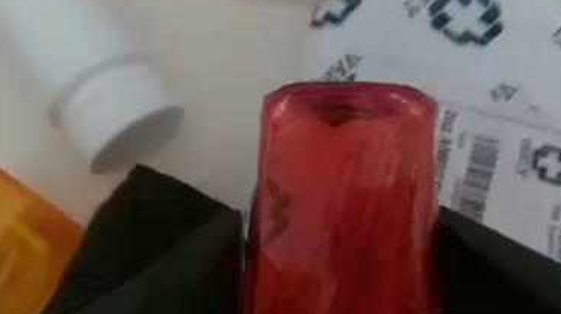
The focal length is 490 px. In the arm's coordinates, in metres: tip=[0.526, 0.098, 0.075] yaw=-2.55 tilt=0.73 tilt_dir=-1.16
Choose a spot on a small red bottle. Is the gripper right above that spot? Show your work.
Small red bottle: at (337, 237)
Spot straight below the gripper: (330, 222)
Error right in the picture ≈ -0.005 m
Error up in the picture ≈ -0.007 m
Picture right, in the arm's axes = (cos(yaw), sin(yaw)) = (cos(-2.55), sin(-2.55)) = (-0.830, -0.558)
Picture up, in the arm's axes = (-sin(yaw), cos(yaw)) = (0.558, -0.830)
Move = error right × picture right + error up × picture up = -0.005 × (-0.830, -0.558) + (-0.007) × (0.558, -0.830) = (0.000, 0.009) m
New position = tip + move = (0.526, 0.098) + (0.000, 0.009) = (0.526, 0.107) m
Distance to move = √(0.000² + 0.009²) = 0.009 m
Lined up (within 0.02 m)? 0.009 < 0.02, so yes
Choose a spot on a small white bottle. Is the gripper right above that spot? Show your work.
Small white bottle: at (77, 58)
Spot straight below the gripper: (330, 222)
Error right in the picture ≈ -0.084 m
Error up in the picture ≈ 0.081 m
Picture right, in the arm's axes = (cos(yaw), sin(yaw)) = (cos(-2.55), sin(-2.55)) = (-0.830, -0.558)
Picture up, in the arm's axes = (-sin(yaw), cos(yaw)) = (0.558, -0.830)
Move = error right × picture right + error up × picture up = -0.084 × (-0.830, -0.558) + 0.081 × (0.558, -0.830) = (0.115, -0.020) m
New position = tip + move = (0.526, 0.098) + (0.115, -0.020) = (0.641, 0.078) m
Distance to move = √(0.115² + (-0.020)²) = 0.117 m
Lined up (within 0.02 m)? 0.117 ≥ 0.02, so no
